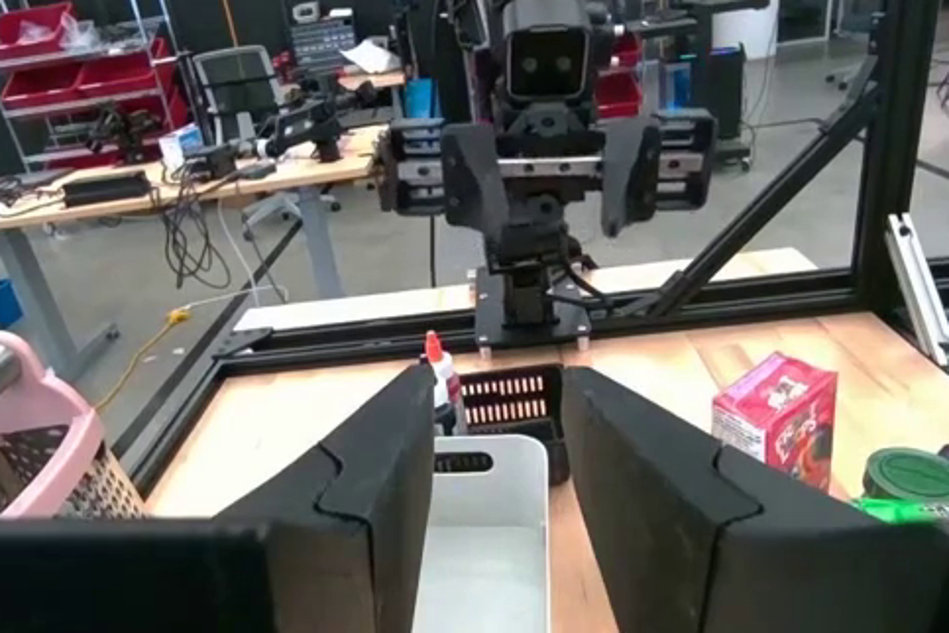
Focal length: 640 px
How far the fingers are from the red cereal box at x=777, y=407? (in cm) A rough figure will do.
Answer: approx. 33 centimetres
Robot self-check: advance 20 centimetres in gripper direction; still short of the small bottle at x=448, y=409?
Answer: yes
